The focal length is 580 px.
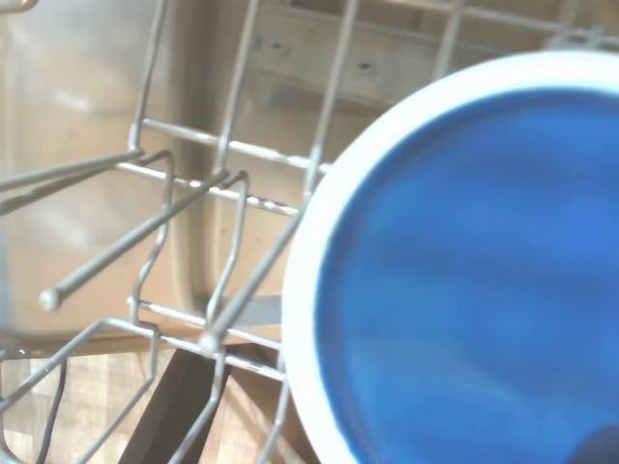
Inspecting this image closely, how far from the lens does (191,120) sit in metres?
0.288

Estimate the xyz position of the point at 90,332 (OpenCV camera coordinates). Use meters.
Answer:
(-0.103, 0.044, 0.264)

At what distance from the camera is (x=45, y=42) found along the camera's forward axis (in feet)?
0.859

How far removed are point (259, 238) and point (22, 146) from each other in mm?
131

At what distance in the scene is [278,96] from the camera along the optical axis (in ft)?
0.887

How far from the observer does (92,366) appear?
3.175ft

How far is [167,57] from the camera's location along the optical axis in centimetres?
27.0

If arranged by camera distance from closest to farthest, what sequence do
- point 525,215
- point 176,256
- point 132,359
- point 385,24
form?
point 525,215 → point 385,24 → point 176,256 → point 132,359

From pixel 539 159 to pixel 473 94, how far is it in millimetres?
16

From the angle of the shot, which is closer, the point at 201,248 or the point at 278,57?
the point at 278,57

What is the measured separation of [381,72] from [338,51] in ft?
0.063

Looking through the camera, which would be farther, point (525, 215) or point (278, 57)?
point (278, 57)

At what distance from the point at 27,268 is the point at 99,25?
12.9cm

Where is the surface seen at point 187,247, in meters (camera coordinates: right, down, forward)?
(-0.075, 0.007, 0.335)

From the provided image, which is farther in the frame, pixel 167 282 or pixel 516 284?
pixel 167 282

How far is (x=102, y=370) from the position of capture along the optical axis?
96.8cm

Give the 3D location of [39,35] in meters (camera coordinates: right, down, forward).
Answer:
(-0.124, -0.089, 0.260)

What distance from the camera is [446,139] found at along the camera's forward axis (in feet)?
0.319

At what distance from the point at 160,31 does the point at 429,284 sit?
0.205 m

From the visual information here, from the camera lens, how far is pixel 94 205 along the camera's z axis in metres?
0.299

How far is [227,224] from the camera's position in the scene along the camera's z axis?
1.117 feet

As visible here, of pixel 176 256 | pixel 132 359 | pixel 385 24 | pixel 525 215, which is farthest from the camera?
pixel 132 359

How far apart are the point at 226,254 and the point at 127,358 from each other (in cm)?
68.7
